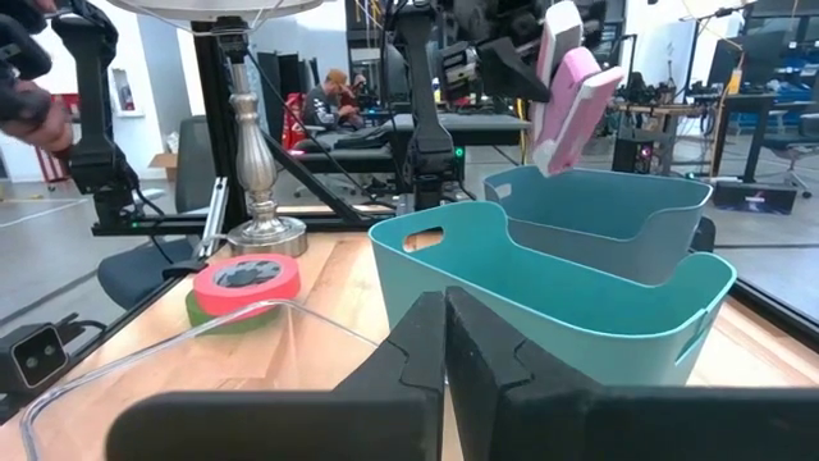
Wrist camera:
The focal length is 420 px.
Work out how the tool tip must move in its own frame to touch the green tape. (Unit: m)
0.187m left; 0.207m down; 0.308m forward
